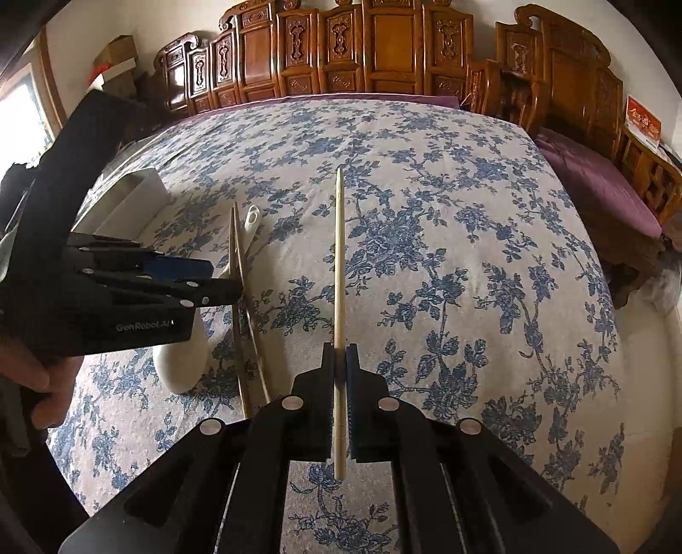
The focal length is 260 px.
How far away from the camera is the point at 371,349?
0.157m

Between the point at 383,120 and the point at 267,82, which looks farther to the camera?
the point at 267,82

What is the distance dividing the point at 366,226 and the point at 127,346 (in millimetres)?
196

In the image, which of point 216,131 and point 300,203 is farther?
point 216,131

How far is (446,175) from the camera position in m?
0.264

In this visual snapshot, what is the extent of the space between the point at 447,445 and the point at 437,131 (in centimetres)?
43.3

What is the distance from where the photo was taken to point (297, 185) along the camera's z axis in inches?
10.77

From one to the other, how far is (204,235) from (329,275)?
0.147m

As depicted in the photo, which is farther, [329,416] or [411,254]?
[411,254]

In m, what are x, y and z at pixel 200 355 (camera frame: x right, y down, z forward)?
(-0.091, 0.044, 0.151)

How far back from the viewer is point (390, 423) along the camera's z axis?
72 mm

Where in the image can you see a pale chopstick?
(338, 264)

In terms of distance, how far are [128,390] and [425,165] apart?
1.245 ft

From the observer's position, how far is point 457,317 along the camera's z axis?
16.3 cm

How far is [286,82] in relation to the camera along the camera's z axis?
3.299 feet

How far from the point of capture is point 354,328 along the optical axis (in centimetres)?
16.7

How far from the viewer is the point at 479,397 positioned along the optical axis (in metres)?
0.130

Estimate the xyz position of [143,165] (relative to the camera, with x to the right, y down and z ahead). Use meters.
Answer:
(-0.478, -0.297, 0.456)
